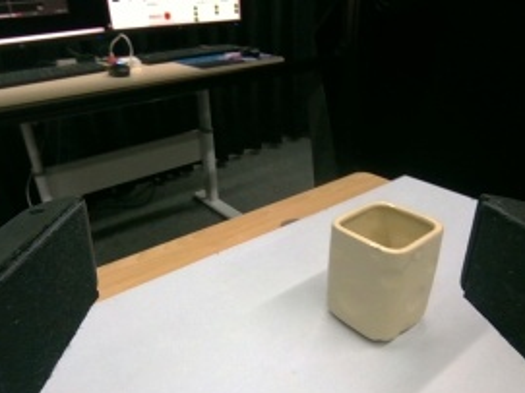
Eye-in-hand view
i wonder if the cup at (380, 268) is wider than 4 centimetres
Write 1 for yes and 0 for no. 1
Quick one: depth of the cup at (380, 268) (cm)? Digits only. 36.0
